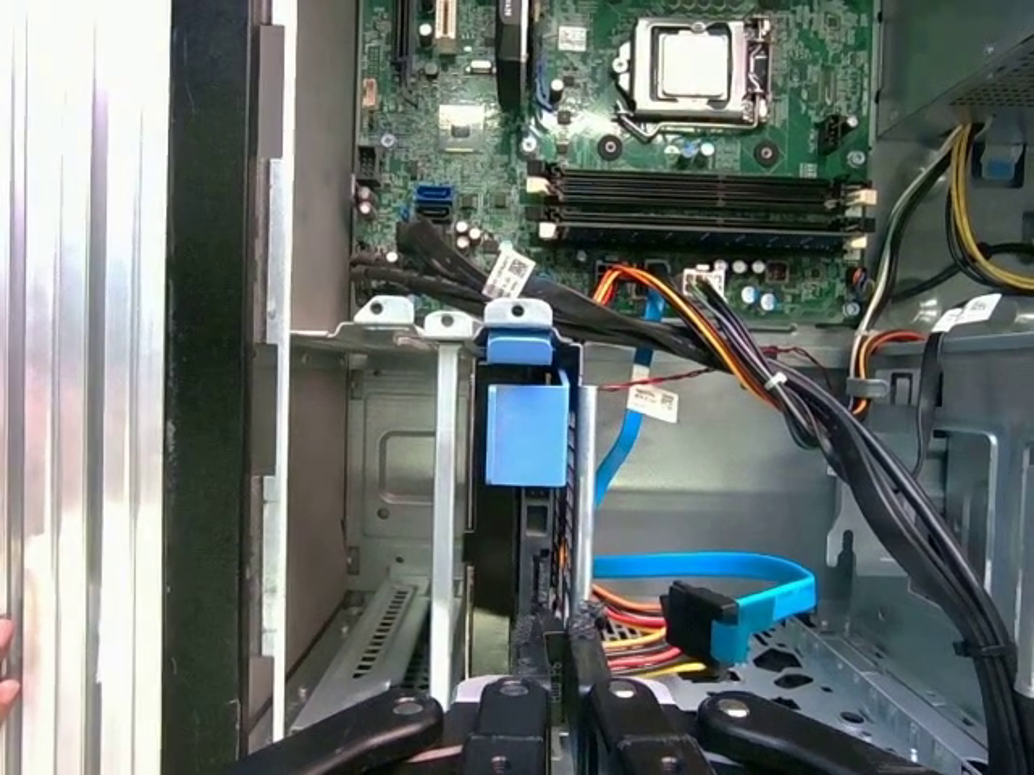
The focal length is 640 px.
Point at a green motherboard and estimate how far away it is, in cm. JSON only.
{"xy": [437, 128], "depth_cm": 30.0}
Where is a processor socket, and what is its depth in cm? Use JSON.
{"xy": [690, 73], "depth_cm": 29.6}
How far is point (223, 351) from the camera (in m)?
0.146
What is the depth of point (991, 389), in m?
0.223
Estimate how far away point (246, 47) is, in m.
0.144
